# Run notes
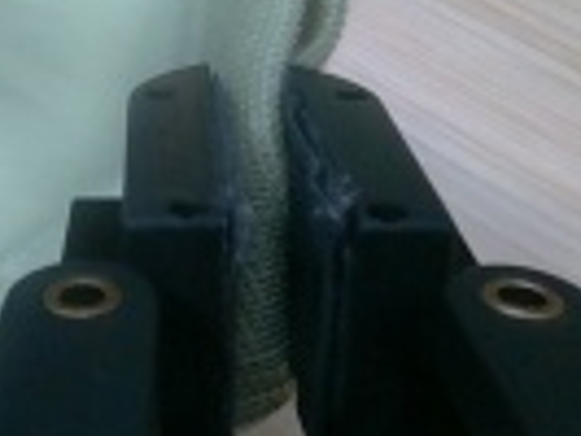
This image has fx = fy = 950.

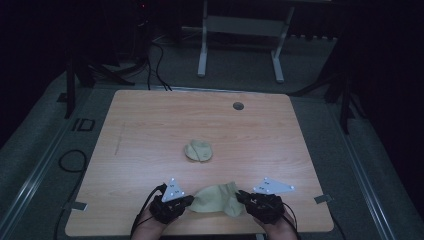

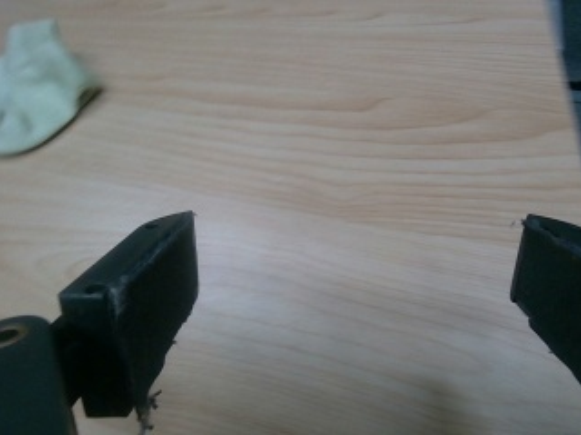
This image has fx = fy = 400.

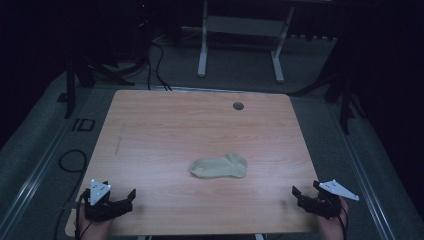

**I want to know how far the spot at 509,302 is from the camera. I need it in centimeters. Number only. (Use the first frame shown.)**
7.7

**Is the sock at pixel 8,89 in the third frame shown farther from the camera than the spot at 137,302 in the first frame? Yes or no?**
Yes.

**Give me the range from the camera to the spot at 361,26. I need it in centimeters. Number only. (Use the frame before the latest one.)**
26.0

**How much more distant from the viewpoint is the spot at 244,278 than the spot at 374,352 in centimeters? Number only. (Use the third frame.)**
2.3

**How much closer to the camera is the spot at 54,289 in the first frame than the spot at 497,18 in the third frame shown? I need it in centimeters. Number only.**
17.7

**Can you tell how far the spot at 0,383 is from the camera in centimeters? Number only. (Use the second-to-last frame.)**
5.3

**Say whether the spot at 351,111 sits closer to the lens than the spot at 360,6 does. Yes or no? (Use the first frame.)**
Yes.

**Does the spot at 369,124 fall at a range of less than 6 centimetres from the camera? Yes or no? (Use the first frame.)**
No.

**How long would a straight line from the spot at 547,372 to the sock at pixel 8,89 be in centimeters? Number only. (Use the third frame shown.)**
28.9

